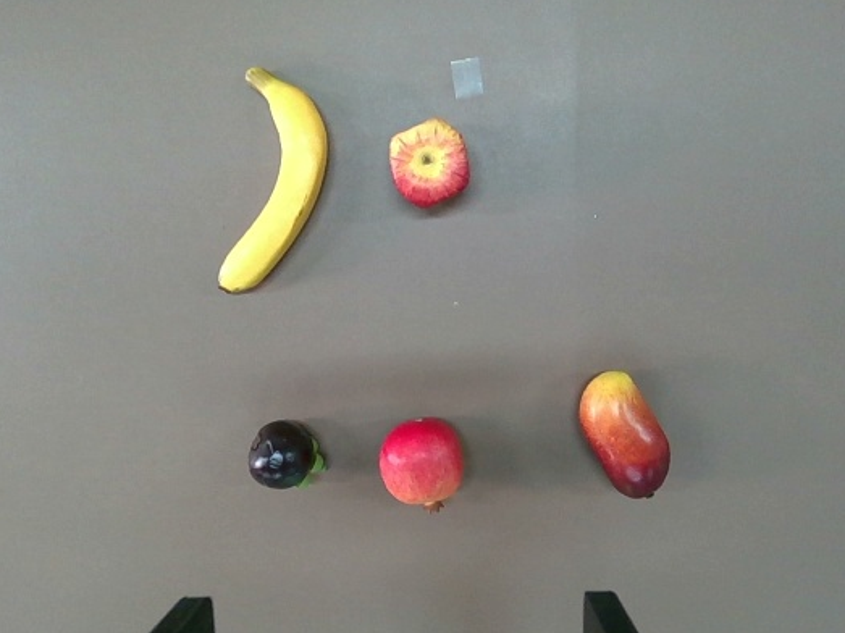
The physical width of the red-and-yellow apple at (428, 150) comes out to 6 centimeters.
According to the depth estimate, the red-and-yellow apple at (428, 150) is 50 centimeters from the camera.
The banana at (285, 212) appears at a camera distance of 53 centimeters.
